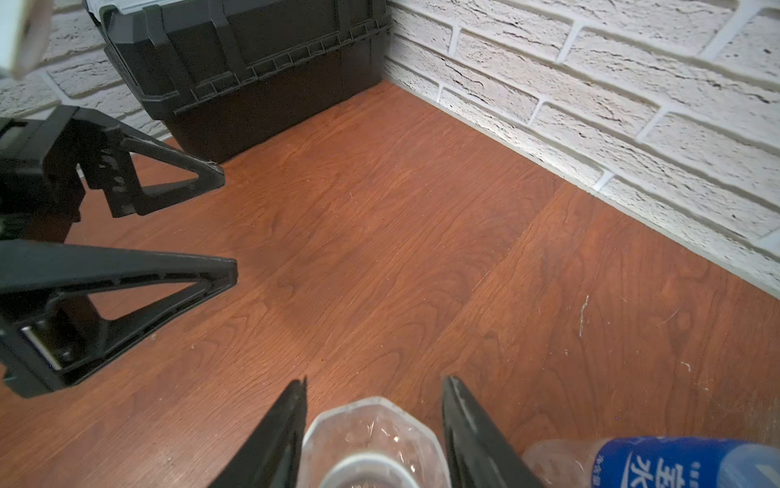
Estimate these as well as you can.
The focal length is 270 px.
which direction should the robot hand go, and how much, to face the squarish bottle straight on
(in mm) No need to be exact.
Right 139 mm, then down 80 mm.
Looking down the gripper's axis, how far ahead of the tips is the squarish bottle (mm)? No need to be exact.
22 mm.
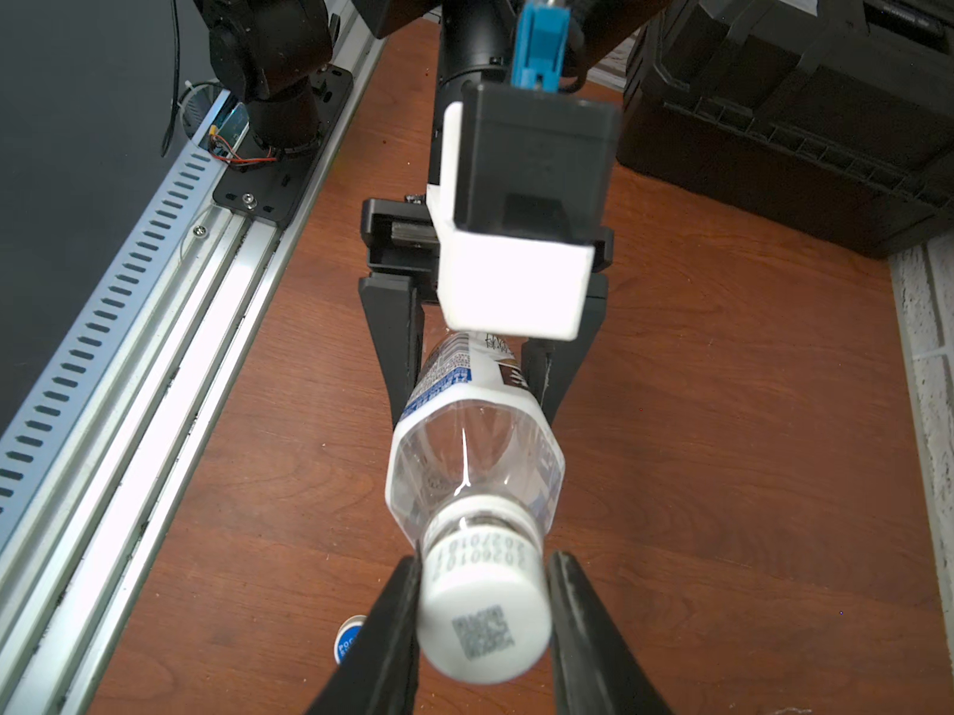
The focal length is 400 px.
which direction should the robot hand go, and how much, to face the Pocari Sweat bottle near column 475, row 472 straight on
(in mm) No need to be exact.
Left 4 mm, then up 16 mm.
Looking down the gripper's axis, how far ahead of the tips is the Pocari Sweat bottle (mm)? No need to be exact.
16 mm.
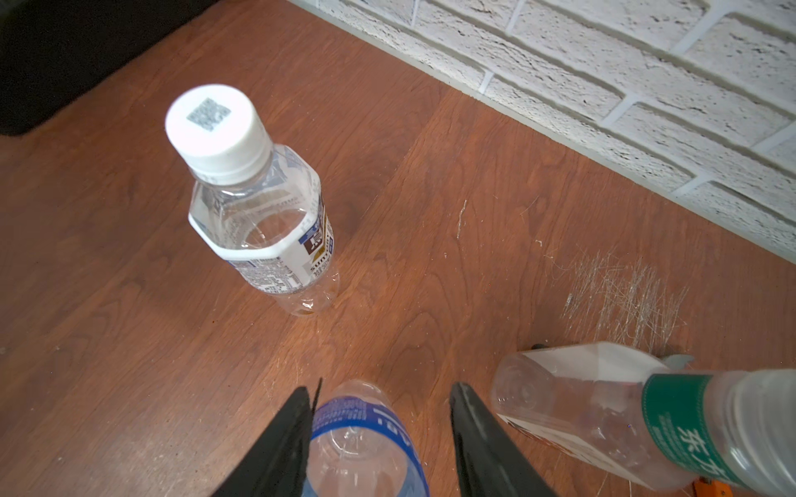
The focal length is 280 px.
which direction should the robot hand go, and how much, to face the squarish bottle near column 258, row 213 straight on
(in mm) No need to be exact.
Left 53 mm, then up 47 mm.
Looking down the gripper's axis, how far ahead of the tips is the small white cap (mm)? No need to be exact.
33 mm.
